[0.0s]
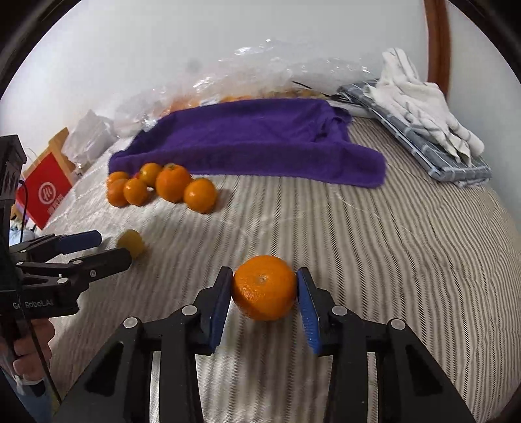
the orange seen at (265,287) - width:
3 cm.
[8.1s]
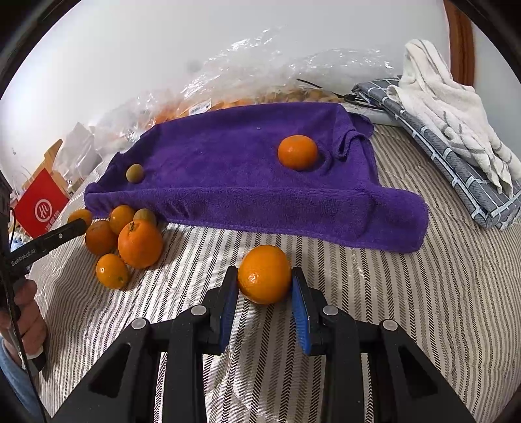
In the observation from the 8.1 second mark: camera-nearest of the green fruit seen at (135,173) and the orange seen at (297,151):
The orange.
